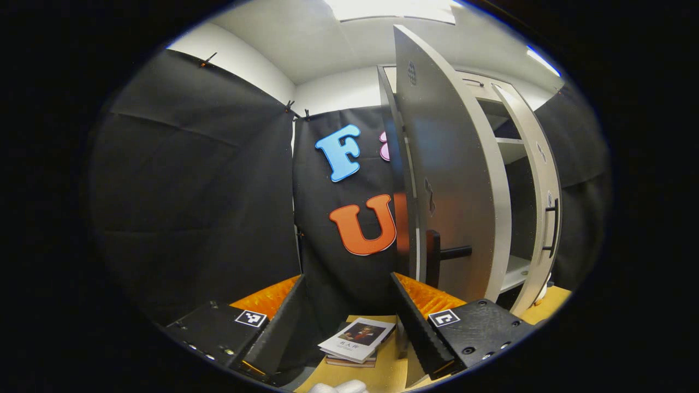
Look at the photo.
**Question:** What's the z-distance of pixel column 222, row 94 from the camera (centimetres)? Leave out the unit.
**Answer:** 43.1

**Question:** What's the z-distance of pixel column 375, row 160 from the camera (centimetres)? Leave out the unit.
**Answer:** 90.3

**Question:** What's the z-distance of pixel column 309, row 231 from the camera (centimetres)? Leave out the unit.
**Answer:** 91.9

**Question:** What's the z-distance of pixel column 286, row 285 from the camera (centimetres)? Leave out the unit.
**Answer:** 11.9

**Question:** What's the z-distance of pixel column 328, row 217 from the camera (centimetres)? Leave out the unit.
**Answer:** 92.0

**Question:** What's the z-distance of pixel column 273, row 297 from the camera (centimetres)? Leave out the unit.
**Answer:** 9.6

